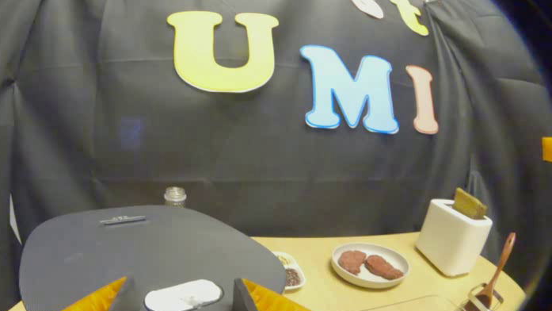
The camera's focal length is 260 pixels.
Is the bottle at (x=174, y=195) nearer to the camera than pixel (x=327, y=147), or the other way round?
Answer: bottle at (x=174, y=195)
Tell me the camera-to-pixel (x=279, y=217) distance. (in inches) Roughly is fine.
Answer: 31
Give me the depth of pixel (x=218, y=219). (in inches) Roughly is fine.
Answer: 29
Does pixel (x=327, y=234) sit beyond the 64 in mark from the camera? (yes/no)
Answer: No.
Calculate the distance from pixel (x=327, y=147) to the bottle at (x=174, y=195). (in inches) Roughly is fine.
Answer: 21
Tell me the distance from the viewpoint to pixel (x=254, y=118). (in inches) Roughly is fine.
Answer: 29
